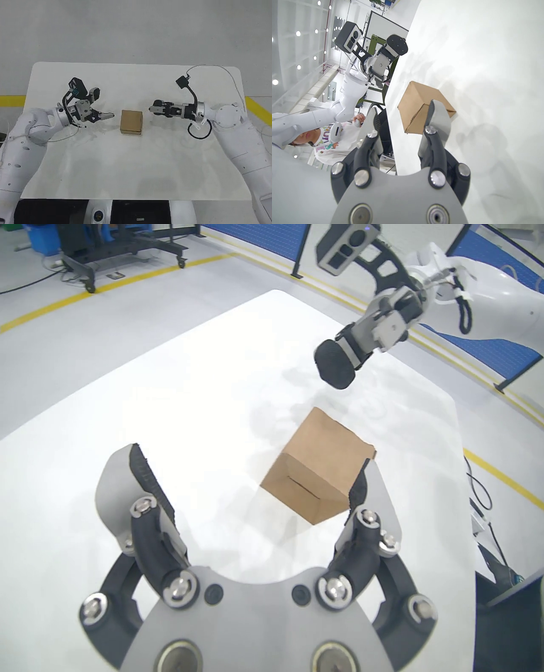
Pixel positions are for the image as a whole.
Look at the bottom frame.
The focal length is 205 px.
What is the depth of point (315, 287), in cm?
244.5
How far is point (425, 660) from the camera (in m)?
0.19
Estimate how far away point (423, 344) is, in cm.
221.0
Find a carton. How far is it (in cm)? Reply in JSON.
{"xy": [318, 465], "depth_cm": 18.1}
